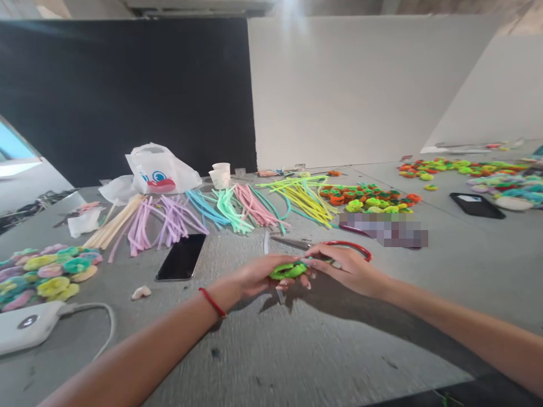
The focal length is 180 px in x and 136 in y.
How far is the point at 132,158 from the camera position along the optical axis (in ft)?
1.85

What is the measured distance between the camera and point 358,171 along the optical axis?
84.3cm

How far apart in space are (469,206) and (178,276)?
81.5 centimetres

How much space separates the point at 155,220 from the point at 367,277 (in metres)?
0.55

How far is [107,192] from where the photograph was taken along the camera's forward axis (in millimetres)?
653

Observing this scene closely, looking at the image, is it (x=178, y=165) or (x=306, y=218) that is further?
(x=178, y=165)

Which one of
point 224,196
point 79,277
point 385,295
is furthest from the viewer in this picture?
point 224,196

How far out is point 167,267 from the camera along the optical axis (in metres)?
0.34

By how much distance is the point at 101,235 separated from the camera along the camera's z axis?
436 millimetres

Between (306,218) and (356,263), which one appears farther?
(306,218)

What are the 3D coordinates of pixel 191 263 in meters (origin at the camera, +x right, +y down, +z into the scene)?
(-0.165, 0.162, 0.351)

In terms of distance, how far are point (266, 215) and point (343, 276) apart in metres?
0.28

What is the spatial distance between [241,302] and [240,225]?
0.711ft

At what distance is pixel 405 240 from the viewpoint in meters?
0.43

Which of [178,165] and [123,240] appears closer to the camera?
[123,240]

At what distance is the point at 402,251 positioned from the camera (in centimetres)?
39.9

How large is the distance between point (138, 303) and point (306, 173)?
29.37 inches

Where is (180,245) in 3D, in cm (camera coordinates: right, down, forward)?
(-21.3, 13.0, 39.9)

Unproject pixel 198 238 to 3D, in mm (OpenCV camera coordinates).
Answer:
(-180, 112, 418)

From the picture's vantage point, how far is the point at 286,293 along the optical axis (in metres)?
0.30

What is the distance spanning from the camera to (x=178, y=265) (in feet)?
1.13

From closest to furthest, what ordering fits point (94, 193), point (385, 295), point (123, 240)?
point (385, 295) < point (123, 240) < point (94, 193)

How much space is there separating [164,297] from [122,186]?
63.3 centimetres
